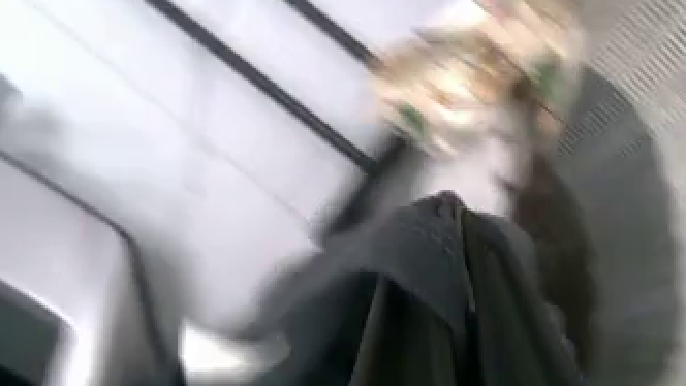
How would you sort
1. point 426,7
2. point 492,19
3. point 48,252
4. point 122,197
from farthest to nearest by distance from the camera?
point 426,7
point 122,197
point 48,252
point 492,19

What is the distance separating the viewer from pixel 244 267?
0.906 m

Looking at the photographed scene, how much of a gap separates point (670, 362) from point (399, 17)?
0.679 metres

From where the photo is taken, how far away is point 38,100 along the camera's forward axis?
0.898 m

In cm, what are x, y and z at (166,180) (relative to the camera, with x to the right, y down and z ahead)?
(-23.4, -1.5, 91.1)

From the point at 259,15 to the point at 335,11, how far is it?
12.4cm

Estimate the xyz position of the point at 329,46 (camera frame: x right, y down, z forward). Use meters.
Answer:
(-0.019, -0.222, 1.042)

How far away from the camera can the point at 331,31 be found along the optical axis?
3.424 ft

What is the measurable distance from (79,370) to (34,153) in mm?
401

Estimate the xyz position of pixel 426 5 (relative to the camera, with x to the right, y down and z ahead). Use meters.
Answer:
(0.139, -0.309, 1.124)

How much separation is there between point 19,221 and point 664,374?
25.68 inches

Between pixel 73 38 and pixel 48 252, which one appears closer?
pixel 48 252

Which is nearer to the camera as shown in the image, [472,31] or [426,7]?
[472,31]

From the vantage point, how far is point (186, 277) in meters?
0.882

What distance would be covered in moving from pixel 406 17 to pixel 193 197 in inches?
18.19

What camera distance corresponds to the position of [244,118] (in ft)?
3.173

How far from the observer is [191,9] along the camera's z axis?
0.999m

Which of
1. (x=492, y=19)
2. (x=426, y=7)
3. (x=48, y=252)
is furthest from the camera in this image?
(x=426, y=7)

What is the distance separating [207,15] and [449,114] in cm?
57.1

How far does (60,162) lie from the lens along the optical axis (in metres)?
0.882

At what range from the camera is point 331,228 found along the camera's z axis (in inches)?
36.73

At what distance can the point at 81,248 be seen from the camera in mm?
616

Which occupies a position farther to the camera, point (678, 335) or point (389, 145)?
point (389, 145)
